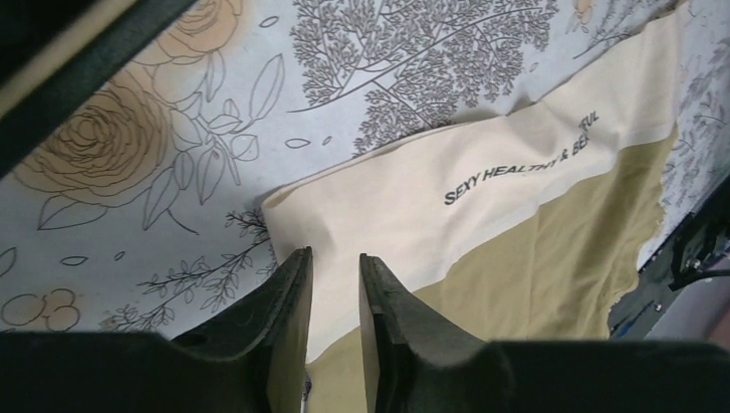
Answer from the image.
i need the depth for the surface at <714, 253>
Report lengths in m.
0.466 m.

From this vantage point, how far off is the surface at <692, 7> in m?
0.274 m.

What's the camera's distance to the surface at <650, 264> in m?
0.401 m.

How far does the camera sit from the surface at <101, 245> in m?
0.114 m.

Check: the surface at <315, 393> nearer than 0.086 m to camera? True or false?
False.

At what distance from the camera does the surface at <220, 163> appear in m?
0.127 m.

